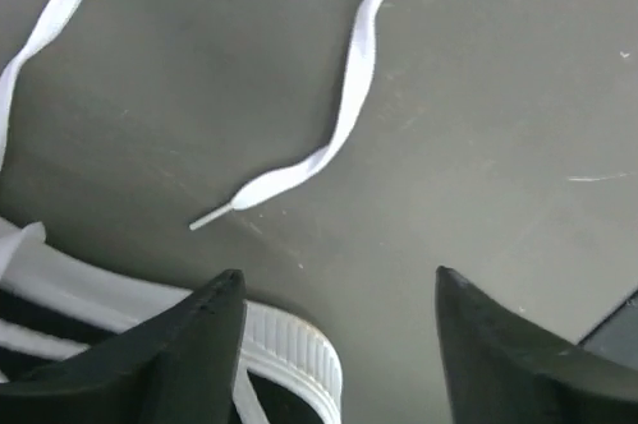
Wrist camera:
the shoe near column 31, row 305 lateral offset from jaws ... 9 cm to the left
